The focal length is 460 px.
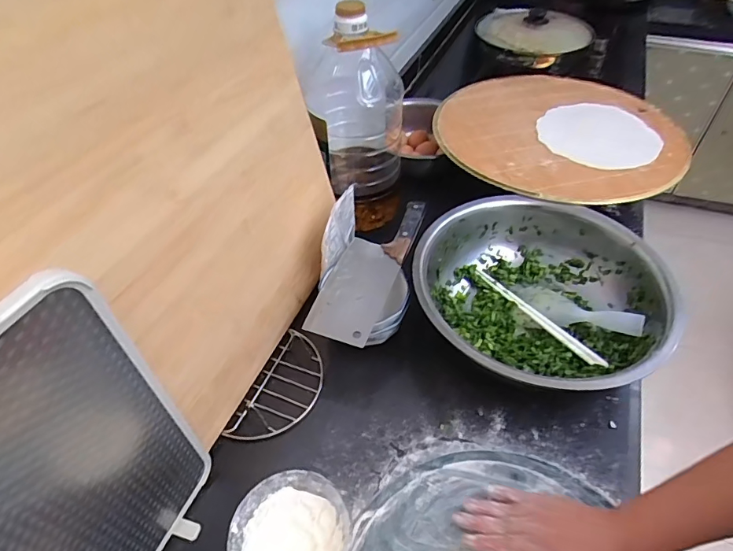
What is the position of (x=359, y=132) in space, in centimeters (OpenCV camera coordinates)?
(-1.2, -25.6, 81.8)

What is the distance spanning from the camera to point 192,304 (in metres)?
0.510

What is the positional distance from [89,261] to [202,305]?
15.1 centimetres

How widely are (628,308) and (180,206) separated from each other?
621mm

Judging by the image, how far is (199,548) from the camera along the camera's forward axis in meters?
0.496

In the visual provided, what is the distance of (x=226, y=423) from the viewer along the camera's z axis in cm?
57.0

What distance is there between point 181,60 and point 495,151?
0.550 m

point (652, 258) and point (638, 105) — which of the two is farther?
point (638, 105)

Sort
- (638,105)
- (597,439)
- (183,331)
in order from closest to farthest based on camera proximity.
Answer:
(183,331) < (597,439) < (638,105)

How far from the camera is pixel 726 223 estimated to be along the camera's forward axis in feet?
6.066

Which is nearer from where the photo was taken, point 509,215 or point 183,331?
point 183,331

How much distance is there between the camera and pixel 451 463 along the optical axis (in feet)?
1.793

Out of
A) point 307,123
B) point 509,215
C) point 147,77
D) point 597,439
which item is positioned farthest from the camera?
point 509,215

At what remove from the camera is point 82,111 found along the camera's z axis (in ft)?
1.208

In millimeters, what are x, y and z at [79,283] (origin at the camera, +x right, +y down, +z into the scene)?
(-190, 5, 303)

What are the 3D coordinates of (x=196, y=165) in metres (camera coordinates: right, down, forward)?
(-0.184, -0.118, 0.492)

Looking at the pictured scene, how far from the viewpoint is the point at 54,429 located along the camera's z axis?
318 millimetres

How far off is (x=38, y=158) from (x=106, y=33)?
4.90 inches

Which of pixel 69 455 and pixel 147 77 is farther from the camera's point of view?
pixel 147 77

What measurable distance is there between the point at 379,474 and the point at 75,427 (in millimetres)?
338

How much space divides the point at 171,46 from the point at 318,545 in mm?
525

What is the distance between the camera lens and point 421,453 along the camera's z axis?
564mm

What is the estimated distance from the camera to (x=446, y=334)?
561mm
